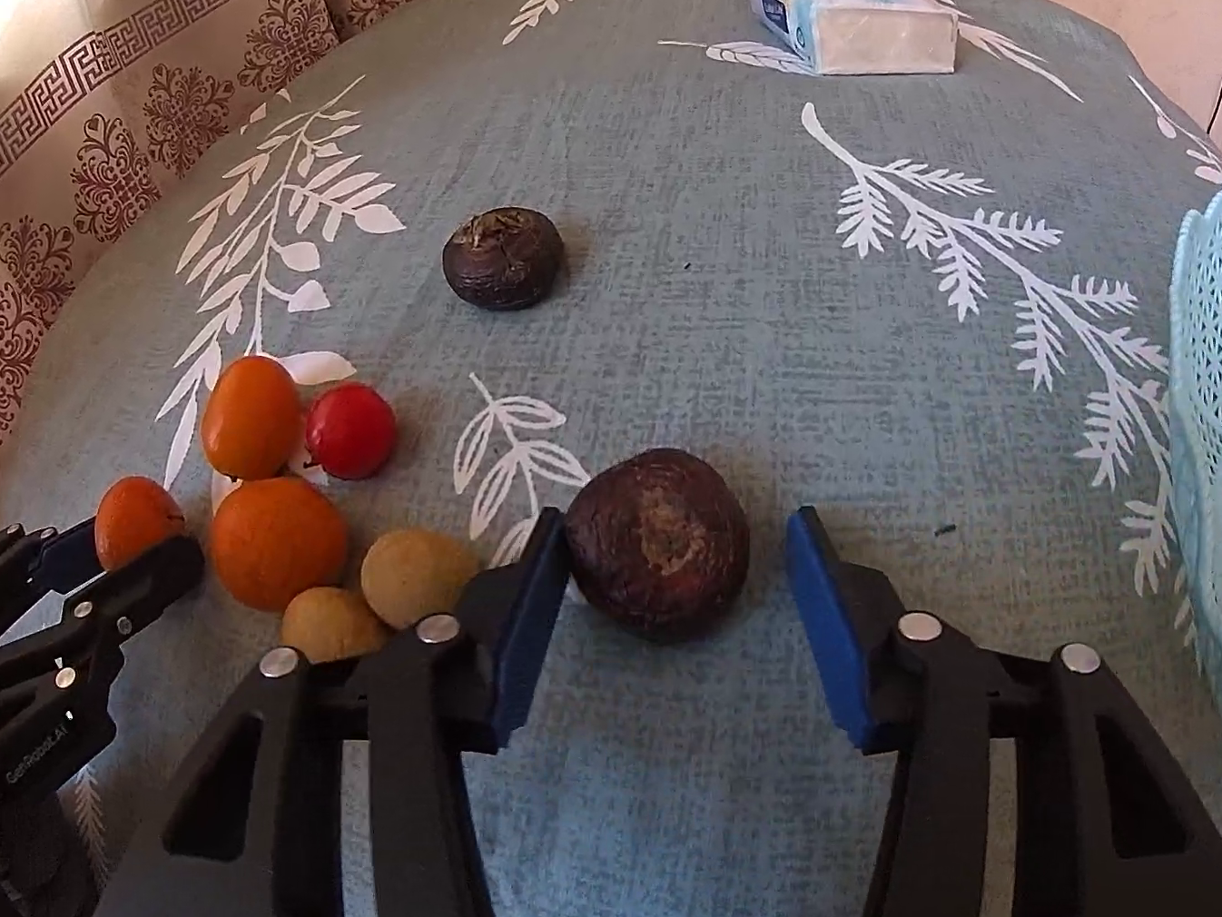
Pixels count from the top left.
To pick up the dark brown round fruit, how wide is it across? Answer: 3.8 cm.
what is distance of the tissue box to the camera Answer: 23.3 cm.
